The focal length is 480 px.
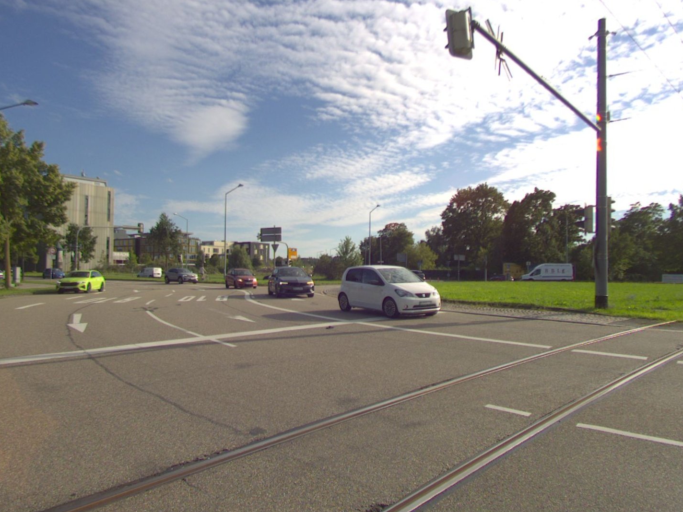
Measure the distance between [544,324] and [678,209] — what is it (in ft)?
219

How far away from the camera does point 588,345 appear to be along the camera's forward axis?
8863 millimetres

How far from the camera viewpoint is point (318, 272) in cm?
7240

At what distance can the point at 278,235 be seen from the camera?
135 feet

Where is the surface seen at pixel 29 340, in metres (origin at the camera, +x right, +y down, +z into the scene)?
(-6.34, 1.66, 9.36)

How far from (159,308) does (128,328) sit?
6014 millimetres

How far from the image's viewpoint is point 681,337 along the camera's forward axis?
9.79 m

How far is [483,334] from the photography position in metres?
10.3

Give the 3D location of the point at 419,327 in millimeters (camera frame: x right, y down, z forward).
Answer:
(1814, 1639, 11415)

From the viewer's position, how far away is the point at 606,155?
14.7 meters

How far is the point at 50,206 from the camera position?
30.7 meters

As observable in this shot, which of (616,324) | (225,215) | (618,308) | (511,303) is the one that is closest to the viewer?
(616,324)

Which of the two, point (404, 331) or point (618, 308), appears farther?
point (618, 308)

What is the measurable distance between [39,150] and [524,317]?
29.4 metres

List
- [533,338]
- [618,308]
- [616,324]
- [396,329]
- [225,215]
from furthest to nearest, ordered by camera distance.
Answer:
[225,215]
[618,308]
[616,324]
[396,329]
[533,338]

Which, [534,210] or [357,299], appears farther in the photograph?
[534,210]

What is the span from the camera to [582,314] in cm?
1373

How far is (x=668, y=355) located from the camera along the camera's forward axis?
8.08 meters

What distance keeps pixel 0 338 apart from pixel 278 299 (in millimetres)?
12907

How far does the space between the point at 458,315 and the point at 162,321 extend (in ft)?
27.5

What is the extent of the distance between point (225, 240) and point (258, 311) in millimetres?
37533

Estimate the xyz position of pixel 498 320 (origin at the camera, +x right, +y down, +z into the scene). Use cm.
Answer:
(418, 168, 1314)

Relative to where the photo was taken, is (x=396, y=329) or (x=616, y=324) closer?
(x=396, y=329)
